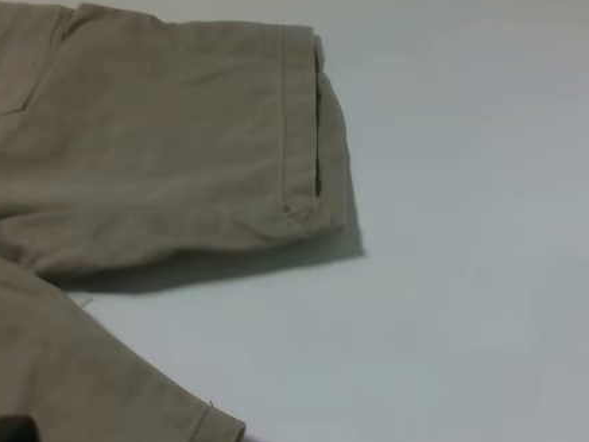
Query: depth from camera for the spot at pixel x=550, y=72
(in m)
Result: 0.624 m
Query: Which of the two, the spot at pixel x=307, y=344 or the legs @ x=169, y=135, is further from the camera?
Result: the legs @ x=169, y=135
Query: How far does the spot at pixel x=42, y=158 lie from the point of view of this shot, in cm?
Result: 52.9 cm
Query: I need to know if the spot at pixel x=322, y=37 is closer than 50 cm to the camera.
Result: no
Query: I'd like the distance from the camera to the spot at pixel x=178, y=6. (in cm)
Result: 66.5 cm
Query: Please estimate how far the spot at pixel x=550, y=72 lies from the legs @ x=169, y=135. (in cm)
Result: 29.2 cm
